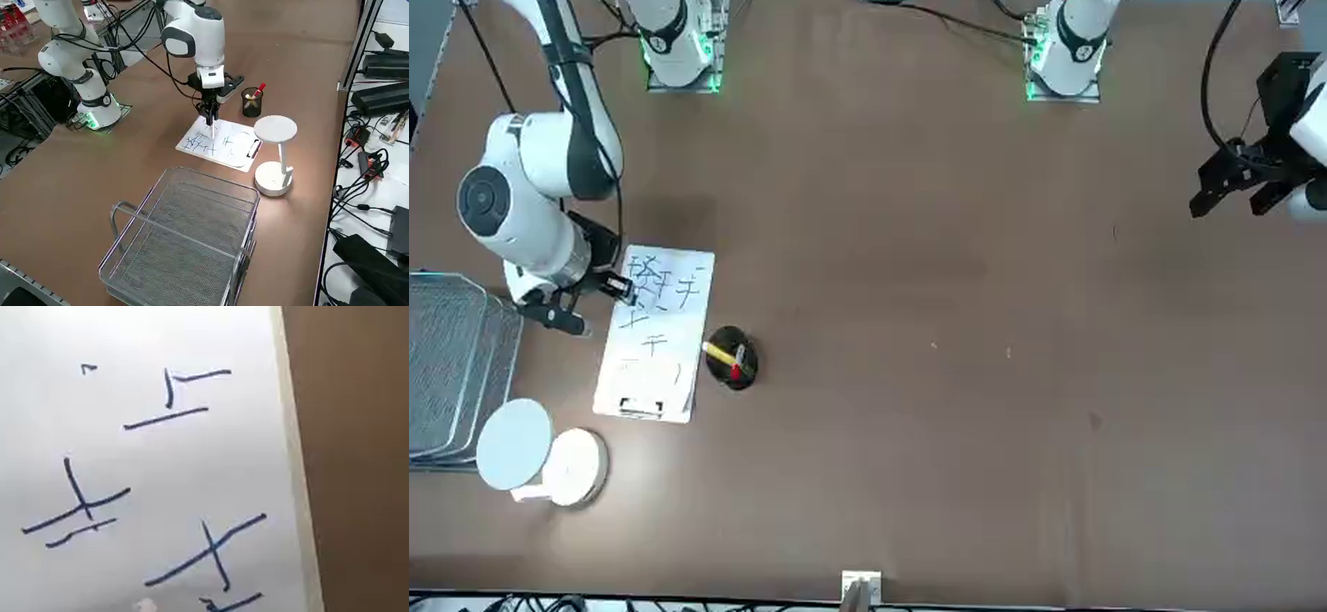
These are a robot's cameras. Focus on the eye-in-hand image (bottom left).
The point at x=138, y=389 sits 26.3 cm from the camera.
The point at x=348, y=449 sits 27.8 cm from the camera.
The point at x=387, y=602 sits 28.8 cm from the camera.
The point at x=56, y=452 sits 26.1 cm from the camera.
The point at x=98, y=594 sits 27.0 cm from the camera.
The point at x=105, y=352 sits 25.9 cm from the camera.
